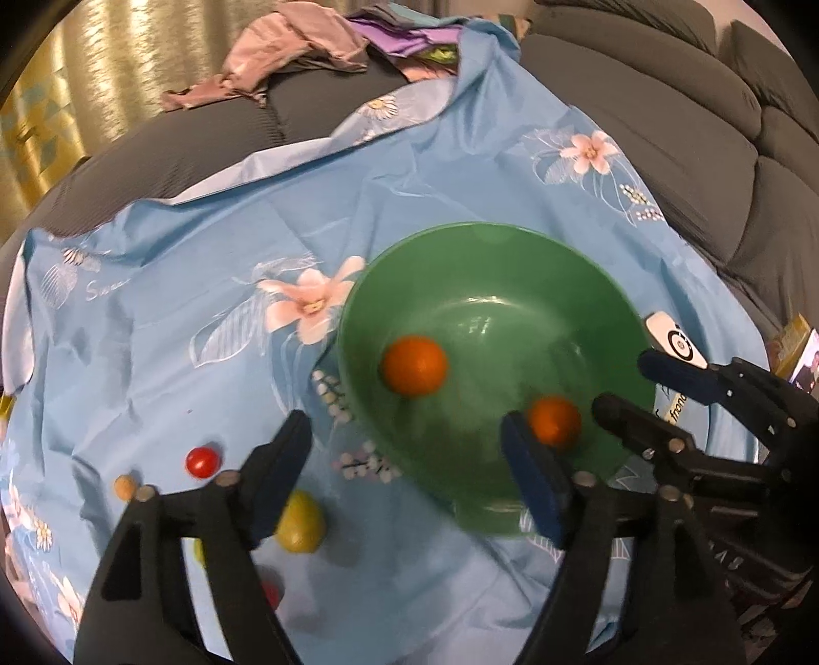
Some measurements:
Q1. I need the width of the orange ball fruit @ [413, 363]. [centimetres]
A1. 4.7 centimetres.

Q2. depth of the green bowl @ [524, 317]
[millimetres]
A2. 266 millimetres.

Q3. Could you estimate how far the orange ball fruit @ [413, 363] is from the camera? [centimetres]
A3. 21.2 centimetres.

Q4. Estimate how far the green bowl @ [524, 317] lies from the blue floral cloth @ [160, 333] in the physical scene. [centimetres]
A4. 36.9 centimetres.

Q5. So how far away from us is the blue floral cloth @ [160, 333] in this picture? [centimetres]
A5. 25.7 centimetres.

